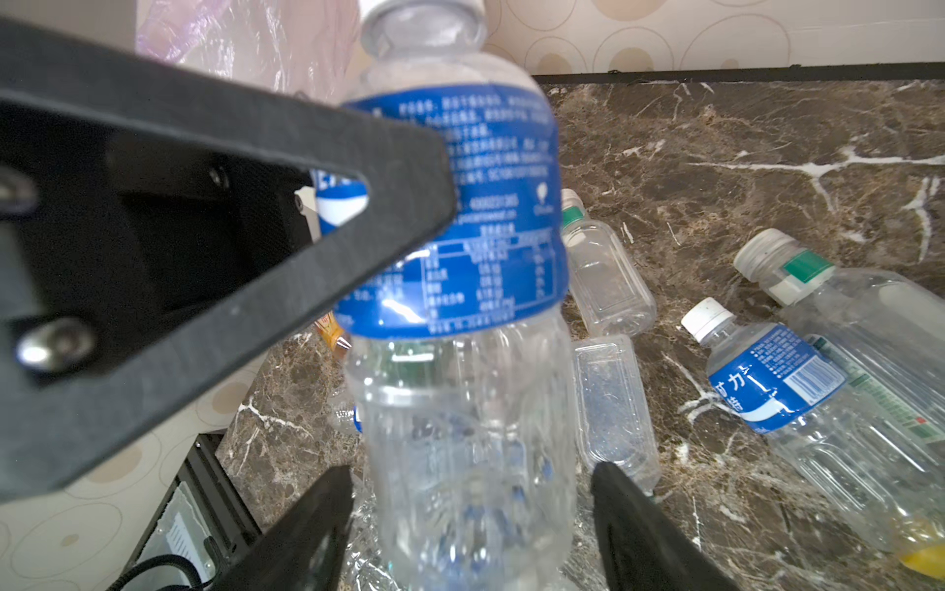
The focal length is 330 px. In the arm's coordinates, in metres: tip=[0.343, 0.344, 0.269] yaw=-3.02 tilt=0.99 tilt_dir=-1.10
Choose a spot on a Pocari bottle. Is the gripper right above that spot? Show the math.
Pocari bottle: pixel (822, 423)
Spot straight below the gripper: (598, 463)
Offset right in the picture: about 0.143 m
Offset up in the picture: about 0.022 m
Picture right, in the arm's axes = (cos(yaw), sin(yaw)) = (cos(-3.02), sin(-3.02)) = (-0.993, -0.121)
Picture up, in the arm's axes = (-sin(yaw), cos(yaw)) = (0.121, -0.993)
Move = offset right * picture right + offset up * picture up = 0.143 * (-0.993, -0.121) + 0.022 * (0.121, -0.993) = (-0.139, -0.039) m
Goal = tip + move = (0.343, 0.344) + (-0.139, -0.039) = (0.204, 0.305) m
Length of the move = sqrt((-0.139)^2 + (-0.039)^2) = 0.144 m
Lined up (within 0.02 m)? 0.144 >= 0.02, so no
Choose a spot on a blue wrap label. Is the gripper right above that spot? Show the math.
Blue wrap label: pixel (779, 378)
Spot straight below the gripper: (598, 463)
Offset right in the picture: about 0.129 m
Offset up in the picture: about 0.049 m
Picture right, in the arm's axes = (cos(yaw), sin(yaw)) = (cos(-3.02), sin(-3.02)) = (-0.993, -0.121)
Picture up, in the arm's axes = (-sin(yaw), cos(yaw)) = (0.121, -0.993)
Move = offset right * picture right + offset up * picture up = 0.129 * (-0.993, -0.121) + 0.049 * (0.121, -0.993) = (-0.122, -0.064) m
Goal = tip + move = (0.343, 0.344) + (-0.122, -0.064) = (0.221, 0.280) m
Length of the move = sqrt((-0.122)^2 + (-0.064)^2) = 0.138 m
Lined up (within 0.02 m)? 0.138 >= 0.02, so no
